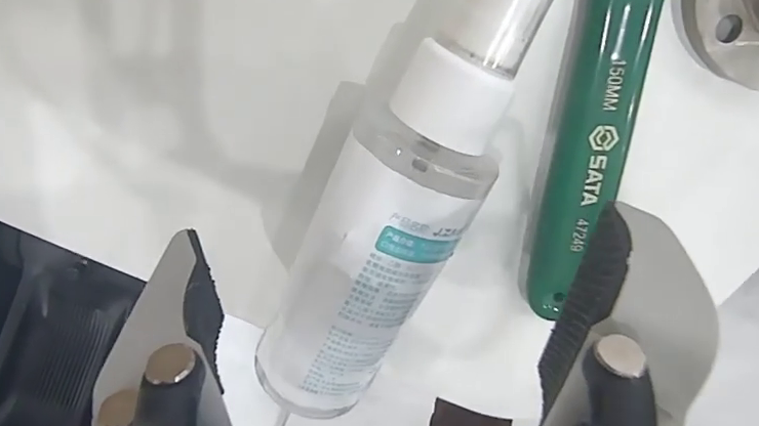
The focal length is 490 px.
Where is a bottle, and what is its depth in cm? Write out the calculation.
Position in the image: (412, 175)
Opposite edges: (350, 134), (478, 209)
Apparent span = sqrt((478 - 350)**2 + (209 - 134)**2) = 148 px
Actual span ~ 3.7 cm
Distance from the camera = focal length * actual span / apparent span = 490 * 3.7 / 148 = 12.2 cm
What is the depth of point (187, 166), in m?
0.16
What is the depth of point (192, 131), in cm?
15.1
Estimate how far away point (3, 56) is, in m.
0.14
